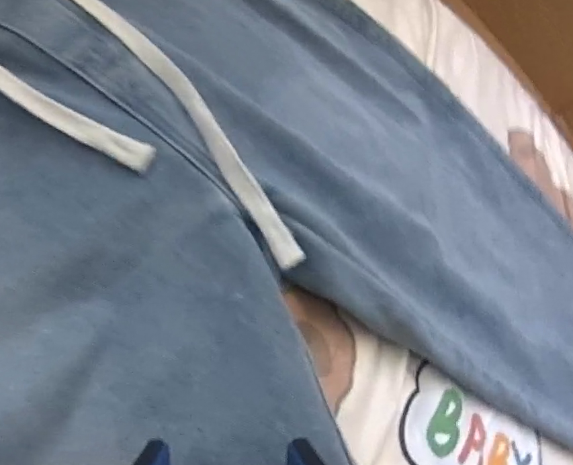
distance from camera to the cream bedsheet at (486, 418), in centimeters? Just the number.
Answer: 33.8
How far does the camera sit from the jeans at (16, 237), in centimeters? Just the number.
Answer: 21.6
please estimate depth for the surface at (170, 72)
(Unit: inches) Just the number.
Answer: 10.6
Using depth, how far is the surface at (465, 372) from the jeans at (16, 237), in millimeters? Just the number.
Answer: 298
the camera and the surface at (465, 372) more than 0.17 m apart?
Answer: yes
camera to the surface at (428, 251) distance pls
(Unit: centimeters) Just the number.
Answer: 34.6
